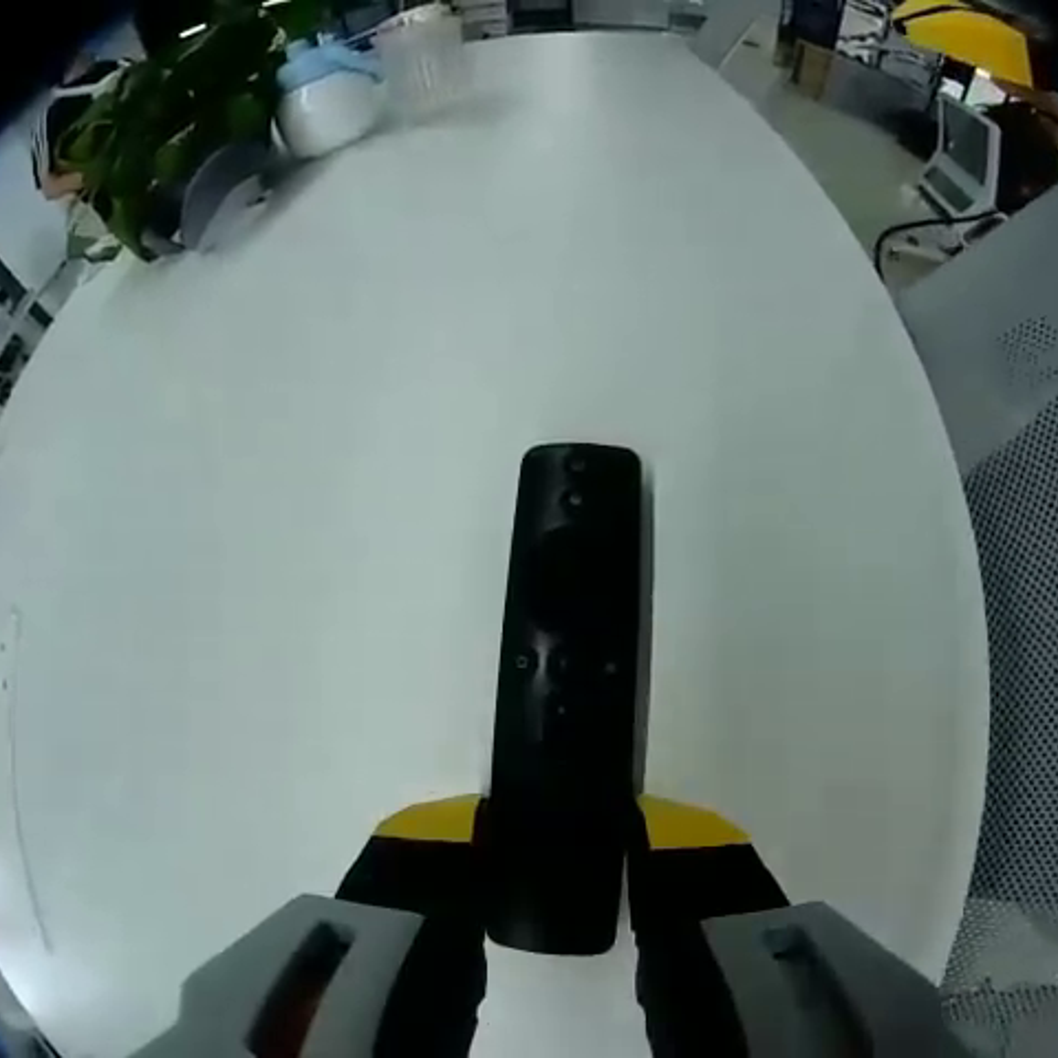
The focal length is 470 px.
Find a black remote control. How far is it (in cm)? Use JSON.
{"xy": [556, 814], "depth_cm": 10.5}
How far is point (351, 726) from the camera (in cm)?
13.8
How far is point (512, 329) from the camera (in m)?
0.181
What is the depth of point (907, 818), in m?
0.114
